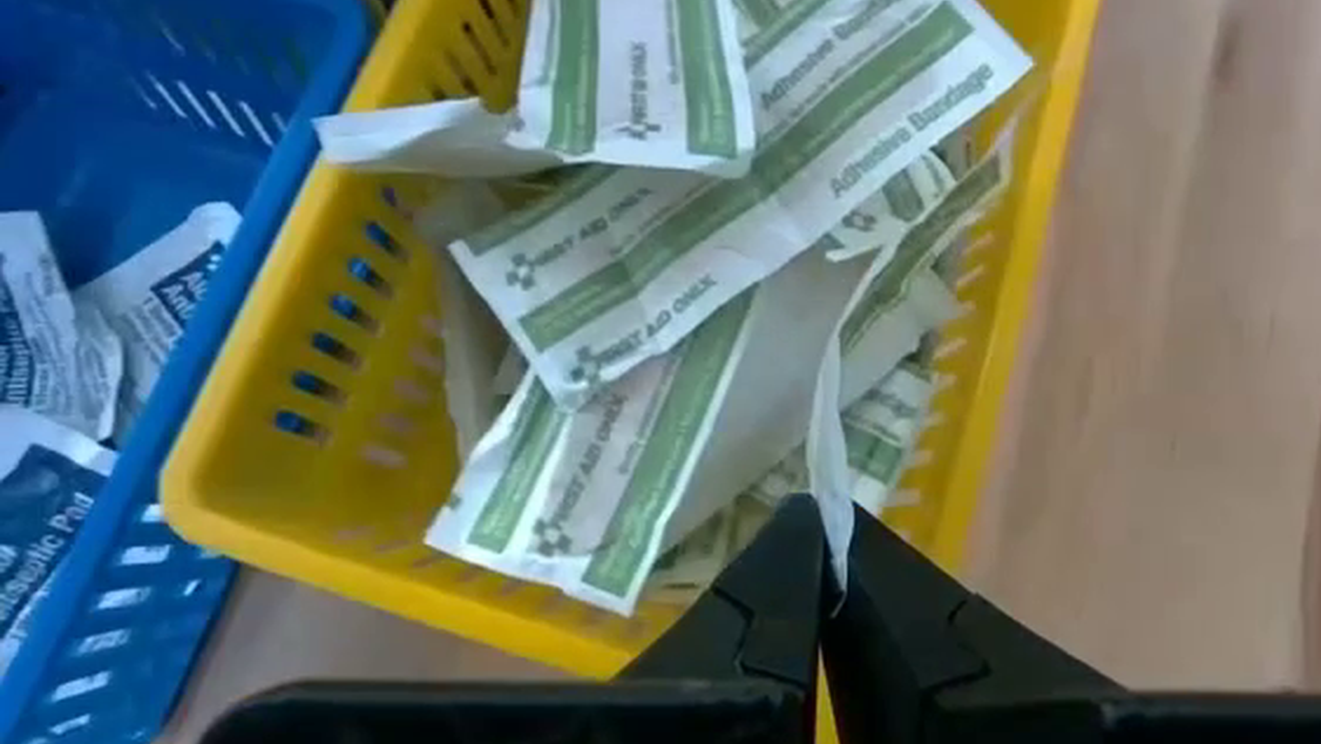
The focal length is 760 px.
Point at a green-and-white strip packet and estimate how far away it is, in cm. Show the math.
Location: (634, 97)
Opposite edges: (524, 59), (746, 80)
Apparent size = sqrt((746 - 524)**2 + (80 - 59)**2) = 223 px
Real size ~ 3.5 cm
Distance from the camera = focal length * real size / apparent size = 760 * 3.5 / 223 = 11.9 cm
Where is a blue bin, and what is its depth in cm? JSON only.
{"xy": [170, 76], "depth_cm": 16.0}
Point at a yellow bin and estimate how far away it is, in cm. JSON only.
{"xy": [310, 498], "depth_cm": 12.7}
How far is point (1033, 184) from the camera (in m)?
0.128
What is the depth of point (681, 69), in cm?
11.5
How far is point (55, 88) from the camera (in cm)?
17.2
